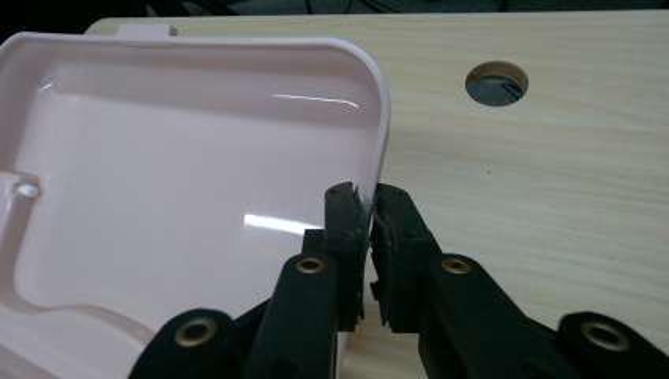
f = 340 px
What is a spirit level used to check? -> Whether a surface is level or upright
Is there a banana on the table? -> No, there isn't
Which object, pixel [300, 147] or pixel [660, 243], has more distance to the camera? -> pixel [660, 243]
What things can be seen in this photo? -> Pale pink plastic container, wooden table, black gripper
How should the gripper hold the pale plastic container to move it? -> Grip its rim gently but firmly
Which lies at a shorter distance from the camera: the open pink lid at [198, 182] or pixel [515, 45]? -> open pink lid at [198, 182]
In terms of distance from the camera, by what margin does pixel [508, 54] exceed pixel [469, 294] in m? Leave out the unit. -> 0.234
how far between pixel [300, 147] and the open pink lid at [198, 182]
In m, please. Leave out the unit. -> 0.063
